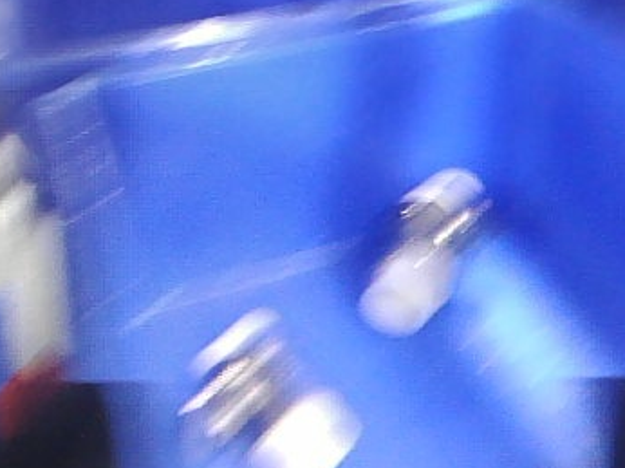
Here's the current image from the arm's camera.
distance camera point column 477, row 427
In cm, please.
47.7 cm.

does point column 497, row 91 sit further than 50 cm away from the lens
Yep.

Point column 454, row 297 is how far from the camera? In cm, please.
55.6 cm.

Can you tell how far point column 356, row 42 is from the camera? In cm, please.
54.3 cm.

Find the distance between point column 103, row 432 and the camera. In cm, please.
11.6 cm.

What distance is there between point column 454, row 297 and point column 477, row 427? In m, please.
0.101 m.

